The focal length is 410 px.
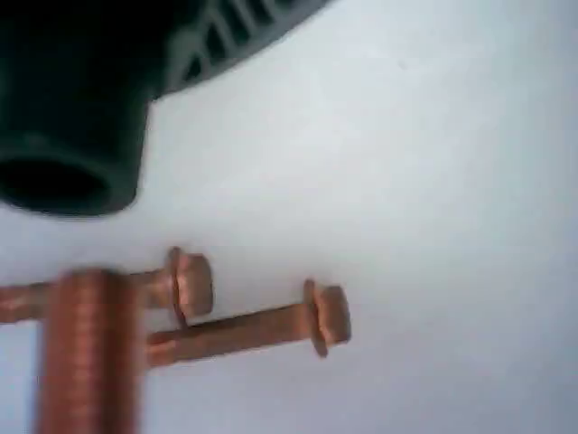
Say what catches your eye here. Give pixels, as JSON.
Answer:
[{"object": "black sleeve", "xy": [68, 136]}]

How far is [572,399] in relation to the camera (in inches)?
7.78
